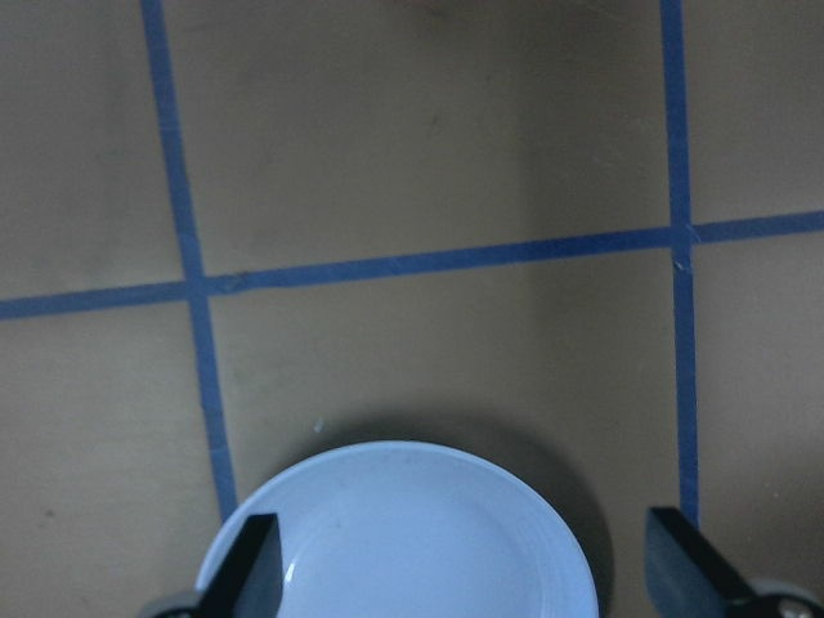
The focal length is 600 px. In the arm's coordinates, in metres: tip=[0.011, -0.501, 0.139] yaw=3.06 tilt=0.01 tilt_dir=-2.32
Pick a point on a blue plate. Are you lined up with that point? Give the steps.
Blue plate: at (398, 541)
Going straight down, the gripper lands at: (438, 399)
Gap right in the picture ≈ -0.022 m
Gap up in the picture ≈ -0.074 m
Picture right, in the arm's axes = (cos(yaw), sin(yaw)) = (cos(3.06), sin(3.06)) = (-0.997, 0.082)
Picture up, in the arm's axes = (-sin(yaw), cos(yaw)) = (-0.082, -0.997)
Move = gap right × picture right + gap up × picture up = -0.022 × (-0.997, 0.082) + (-0.074) × (-0.082, -0.997) = (0.028, 0.072) m
New position = tip + move = (0.011, -0.501) + (0.028, 0.072) = (0.039, -0.429) m
Length of the move = √(0.028² + 0.072²) = 0.077 m
Lined up (within 0.02 m)? 0.077 ≥ 0.02, so no
